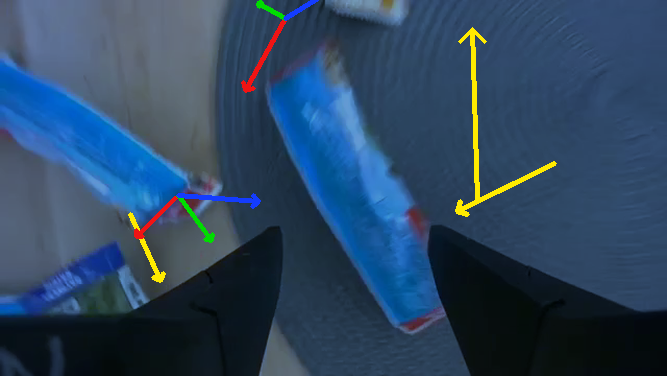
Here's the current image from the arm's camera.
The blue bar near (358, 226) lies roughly 29 mm from the fingertips.
